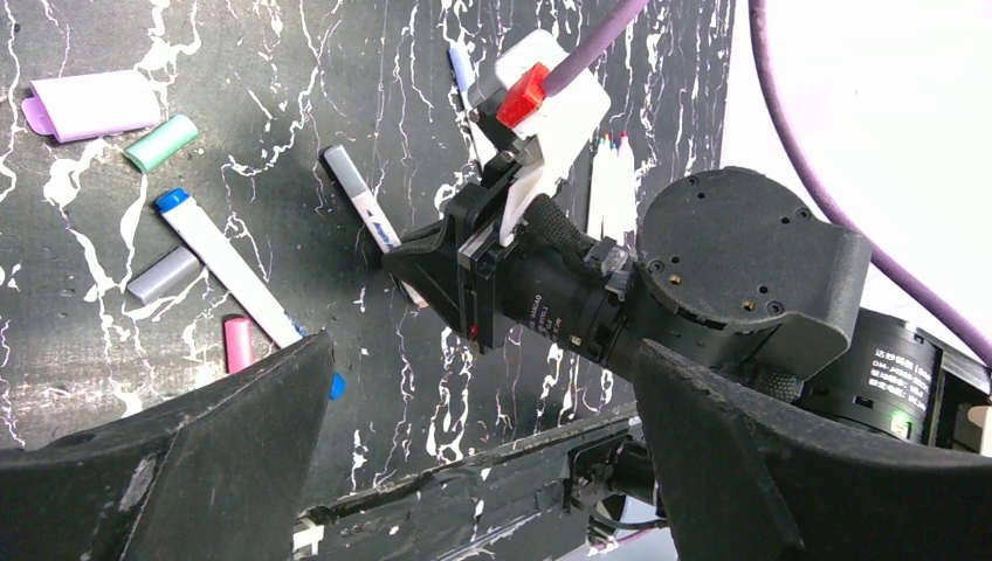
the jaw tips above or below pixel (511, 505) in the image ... above
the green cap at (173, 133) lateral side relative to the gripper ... left
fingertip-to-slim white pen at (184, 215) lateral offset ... 0.141 metres to the left
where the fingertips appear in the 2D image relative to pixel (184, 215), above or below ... below
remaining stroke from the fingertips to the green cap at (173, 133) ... 0.122 metres
